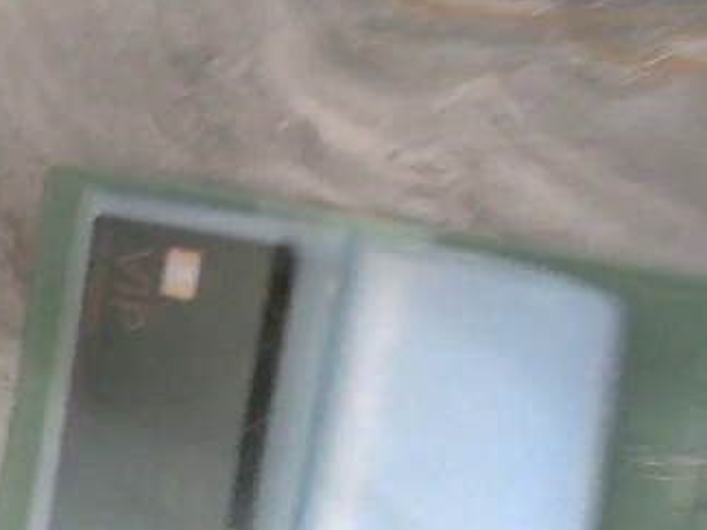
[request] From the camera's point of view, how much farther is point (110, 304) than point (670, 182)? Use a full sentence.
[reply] Point (110, 304) sits deeper in the scene than point (670, 182), by 3.5 cm.
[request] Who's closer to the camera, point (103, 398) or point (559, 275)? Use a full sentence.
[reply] Of the two, point (103, 398) and point (559, 275), the one nearest the camera is point (559, 275).
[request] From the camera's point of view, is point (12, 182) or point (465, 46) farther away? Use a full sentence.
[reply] Of point (465, 46) and point (12, 182), the one with the larger depth is point (12, 182).
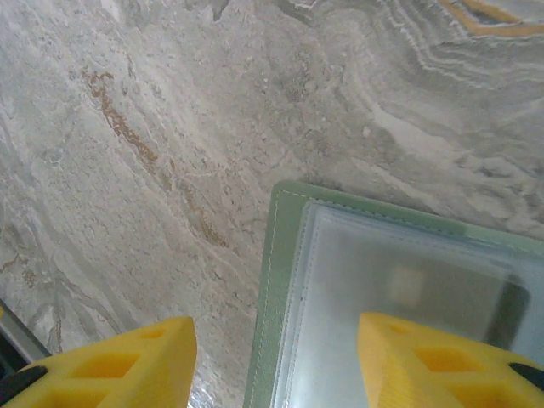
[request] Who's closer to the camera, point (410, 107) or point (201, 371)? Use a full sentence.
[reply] Of the two, point (410, 107) and point (201, 371), the one nearest the camera is point (410, 107).
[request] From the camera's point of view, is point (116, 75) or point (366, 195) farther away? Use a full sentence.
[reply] Of point (366, 195) and point (116, 75), the one with the larger depth is point (116, 75).
